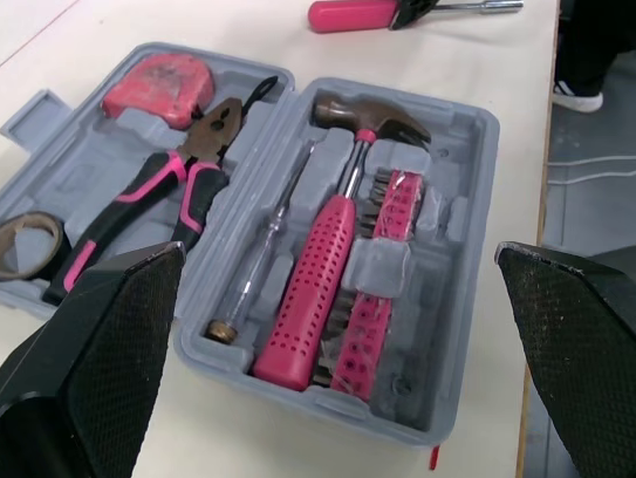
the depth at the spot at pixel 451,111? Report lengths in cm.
around 28.5 cm
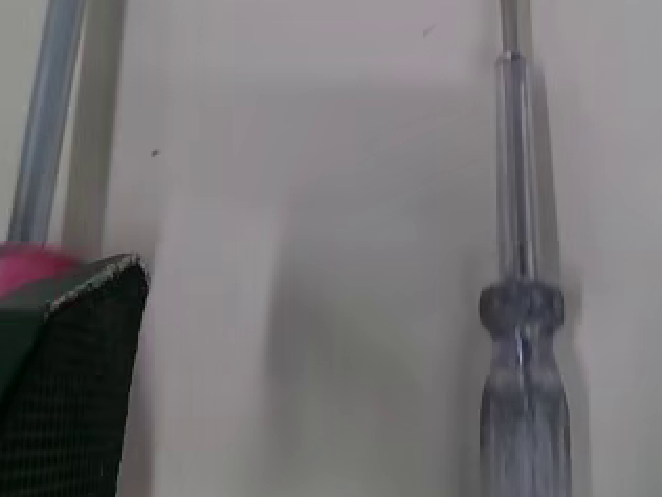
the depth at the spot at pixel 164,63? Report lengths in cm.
around 13.8 cm
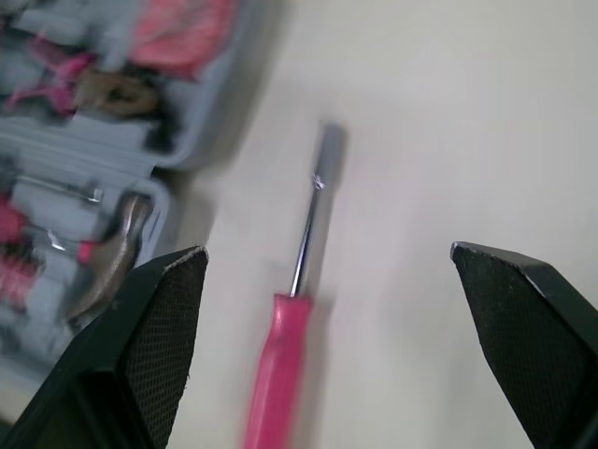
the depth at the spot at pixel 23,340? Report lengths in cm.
around 20.0 cm
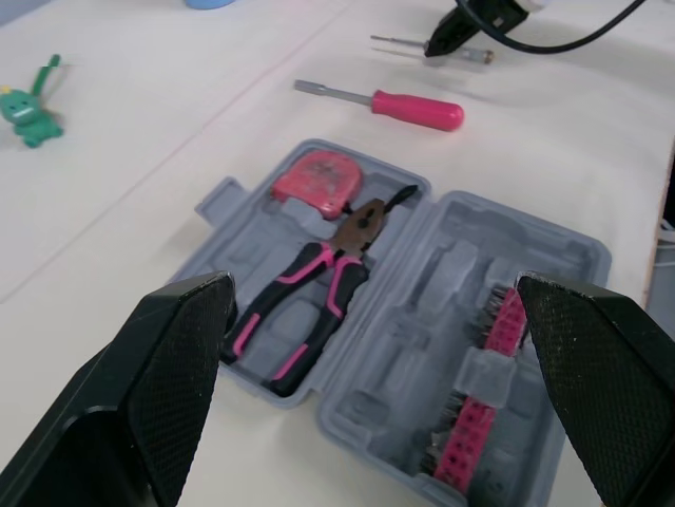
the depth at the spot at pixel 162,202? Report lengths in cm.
around 34.8 cm
